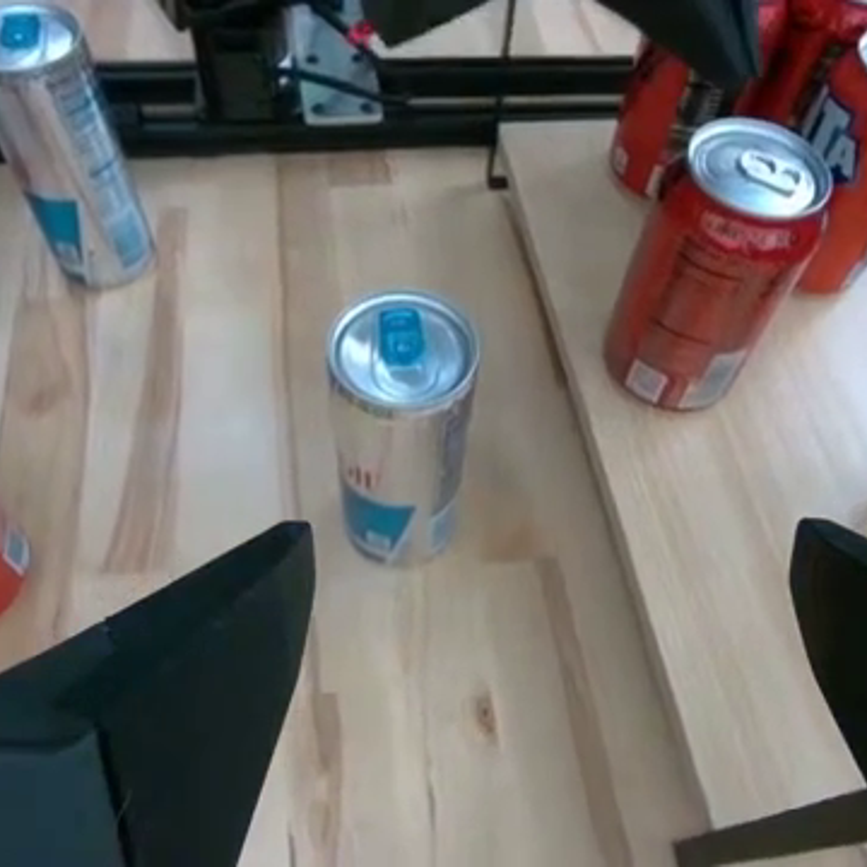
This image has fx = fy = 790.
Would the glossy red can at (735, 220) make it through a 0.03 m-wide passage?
No.
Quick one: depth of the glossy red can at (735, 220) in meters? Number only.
0.276
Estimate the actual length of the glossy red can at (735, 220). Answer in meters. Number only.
0.128
